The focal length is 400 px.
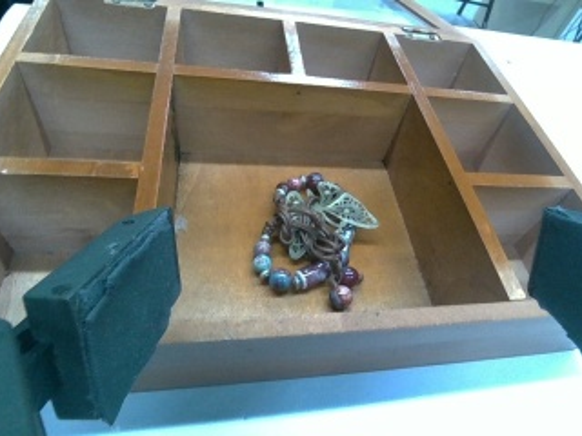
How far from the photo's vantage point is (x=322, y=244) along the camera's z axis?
0.18 m

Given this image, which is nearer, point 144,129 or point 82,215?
point 82,215

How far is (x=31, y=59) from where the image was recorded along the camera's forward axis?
17.3cm

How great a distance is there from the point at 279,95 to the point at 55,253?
0.405 ft

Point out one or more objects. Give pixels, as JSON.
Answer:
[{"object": "bead bracelet", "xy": [315, 238]}]

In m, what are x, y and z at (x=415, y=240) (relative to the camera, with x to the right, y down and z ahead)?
(0.064, 0.012, 0.200)

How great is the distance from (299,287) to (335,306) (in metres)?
0.02

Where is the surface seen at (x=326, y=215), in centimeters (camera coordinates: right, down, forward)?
(1.8, -0.1, 19.9)

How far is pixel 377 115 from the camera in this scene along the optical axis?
21.1 centimetres

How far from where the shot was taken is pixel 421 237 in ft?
0.64

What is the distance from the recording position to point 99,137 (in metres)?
0.21

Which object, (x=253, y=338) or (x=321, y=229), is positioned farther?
(x=321, y=229)

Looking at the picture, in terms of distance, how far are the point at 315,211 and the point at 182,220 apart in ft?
0.21

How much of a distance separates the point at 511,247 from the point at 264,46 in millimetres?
186

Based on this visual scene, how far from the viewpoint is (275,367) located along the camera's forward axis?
14.4 cm

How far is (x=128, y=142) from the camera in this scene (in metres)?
0.21

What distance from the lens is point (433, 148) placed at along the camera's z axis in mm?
183

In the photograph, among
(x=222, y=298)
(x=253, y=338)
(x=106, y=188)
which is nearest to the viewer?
(x=253, y=338)
